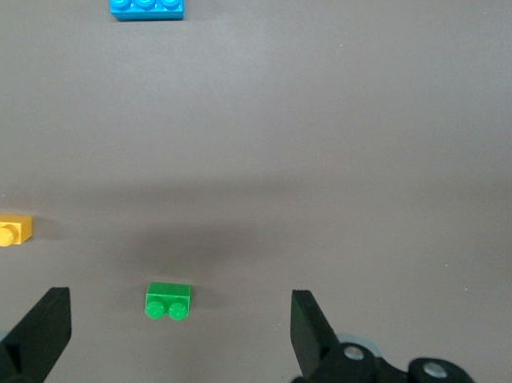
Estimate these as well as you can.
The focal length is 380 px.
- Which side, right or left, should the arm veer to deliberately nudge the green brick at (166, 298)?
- left
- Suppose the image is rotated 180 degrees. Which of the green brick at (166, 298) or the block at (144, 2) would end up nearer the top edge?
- the green brick
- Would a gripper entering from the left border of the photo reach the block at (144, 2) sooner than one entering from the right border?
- yes
